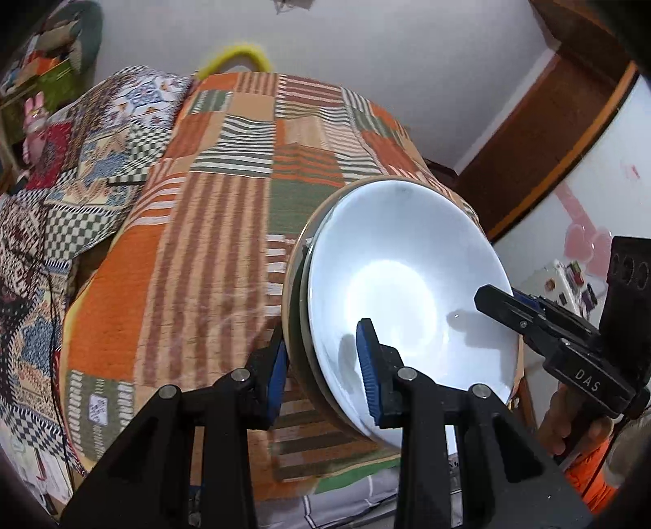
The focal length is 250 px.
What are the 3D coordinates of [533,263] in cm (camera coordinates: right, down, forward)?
(119.7, 0.3, 107.8)

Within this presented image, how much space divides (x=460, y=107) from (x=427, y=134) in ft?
1.320

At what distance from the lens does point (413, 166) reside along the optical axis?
20.47 inches

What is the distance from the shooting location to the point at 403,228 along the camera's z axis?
0.150 m

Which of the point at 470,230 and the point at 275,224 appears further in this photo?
the point at 275,224

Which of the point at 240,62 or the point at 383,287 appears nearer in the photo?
the point at 383,287

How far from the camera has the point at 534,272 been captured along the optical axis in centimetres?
107.0

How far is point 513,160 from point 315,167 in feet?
7.004

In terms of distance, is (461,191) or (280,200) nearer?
(280,200)

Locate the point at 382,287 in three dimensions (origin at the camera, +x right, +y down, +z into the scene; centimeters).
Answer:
(3.5, 1.5, 15.1)

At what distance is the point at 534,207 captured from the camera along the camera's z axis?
1.063 metres

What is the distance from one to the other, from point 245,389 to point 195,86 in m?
0.783

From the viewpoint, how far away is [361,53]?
109.7 centimetres

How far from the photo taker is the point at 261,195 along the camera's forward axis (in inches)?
12.65

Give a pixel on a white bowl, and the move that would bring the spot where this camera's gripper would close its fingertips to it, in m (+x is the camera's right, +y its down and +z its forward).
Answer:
(398, 285), offset (0.047, -0.021, 0.026)

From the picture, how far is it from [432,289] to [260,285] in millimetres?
162

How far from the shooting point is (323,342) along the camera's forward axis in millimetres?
87

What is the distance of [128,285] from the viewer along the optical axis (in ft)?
0.655
